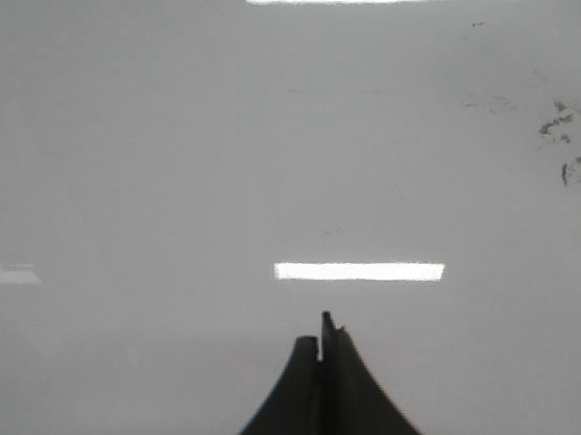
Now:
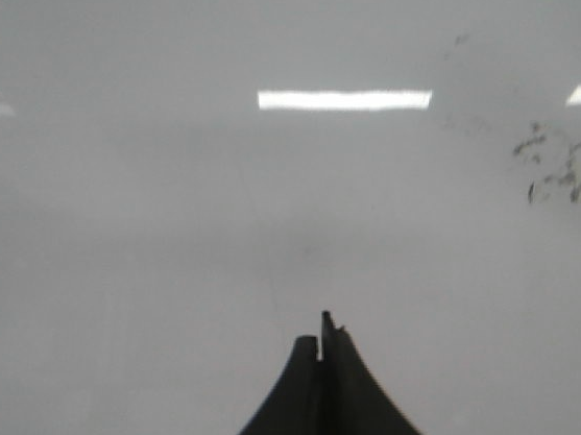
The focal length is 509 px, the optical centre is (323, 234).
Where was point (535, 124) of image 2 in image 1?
[559, 103]
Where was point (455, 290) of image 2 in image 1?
[490, 283]
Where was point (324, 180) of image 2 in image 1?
[342, 158]
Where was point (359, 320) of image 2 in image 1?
[379, 318]
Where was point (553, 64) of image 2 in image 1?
[568, 49]
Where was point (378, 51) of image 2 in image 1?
[395, 37]
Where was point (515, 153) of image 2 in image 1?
[542, 133]
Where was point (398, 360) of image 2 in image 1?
[428, 372]
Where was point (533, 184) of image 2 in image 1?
[565, 165]
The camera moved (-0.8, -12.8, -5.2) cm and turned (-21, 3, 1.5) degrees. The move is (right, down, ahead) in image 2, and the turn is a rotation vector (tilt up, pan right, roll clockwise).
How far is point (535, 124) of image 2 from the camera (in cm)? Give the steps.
Match in image 1: (559, 103)
Lens distortion: small
Corrected for the turn = (559, 103) rotated by (21, -3, -1.5) degrees = (561, -129)
Shift in y = -129 − 124 = -253 px
Pixels from centre = -129 − 234 = -363 px
Depth = (focal length × move down − pixels from centre × move ahead) / shift = (509 × (-12.8) − (-363) × (-5.2)) / (-253) = (-6515.2 − 1887.6) / (-253) = -8402.8 / (-253) = 33.2 cm
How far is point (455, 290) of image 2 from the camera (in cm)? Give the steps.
Match in image 1: (490, 283)
Lens distortion: small
Corrected for the turn = (490, 283) rotated by (21, -3, -1.5) degrees = (465, 89)
Shift in y = 89 − 290 = -201 px
Pixels from centre = 89 − 234 = -145 px
Depth = (focal length × move down − pixels from centre × move ahead) / shift = (509 × (-12.8) − (-145) × (-5.2)) / (-201) = (-6515.2 − 754) / (-201) = -7269.2 / (-201) = 36.2 cm
